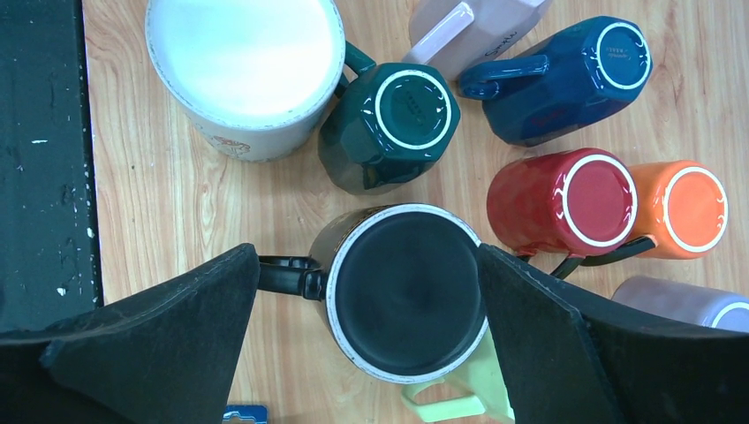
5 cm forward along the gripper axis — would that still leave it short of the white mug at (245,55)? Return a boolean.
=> true
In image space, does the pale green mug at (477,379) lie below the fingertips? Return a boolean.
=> true
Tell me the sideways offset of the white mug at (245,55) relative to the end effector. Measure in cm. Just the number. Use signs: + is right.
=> -5.8
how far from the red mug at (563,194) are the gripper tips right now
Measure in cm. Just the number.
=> 19.3
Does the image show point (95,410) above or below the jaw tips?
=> below
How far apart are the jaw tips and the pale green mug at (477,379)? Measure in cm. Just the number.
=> 15.8
